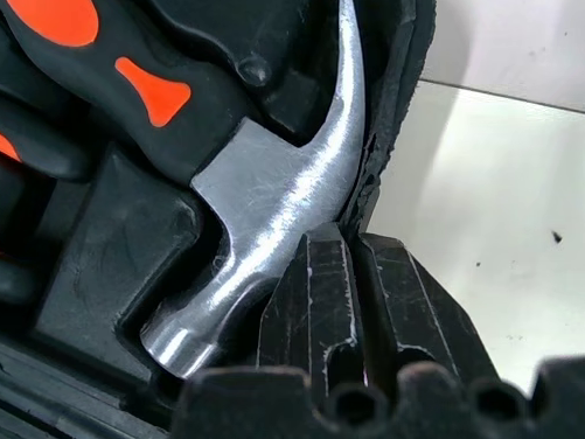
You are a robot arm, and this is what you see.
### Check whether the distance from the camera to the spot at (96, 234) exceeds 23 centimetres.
Nope

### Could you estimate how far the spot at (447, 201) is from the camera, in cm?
14.2 centimetres

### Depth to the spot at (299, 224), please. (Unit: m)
0.111 metres

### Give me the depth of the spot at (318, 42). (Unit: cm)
12.8 centimetres

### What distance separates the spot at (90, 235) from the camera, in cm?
12.0 centimetres

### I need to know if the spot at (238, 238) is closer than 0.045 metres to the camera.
Nope

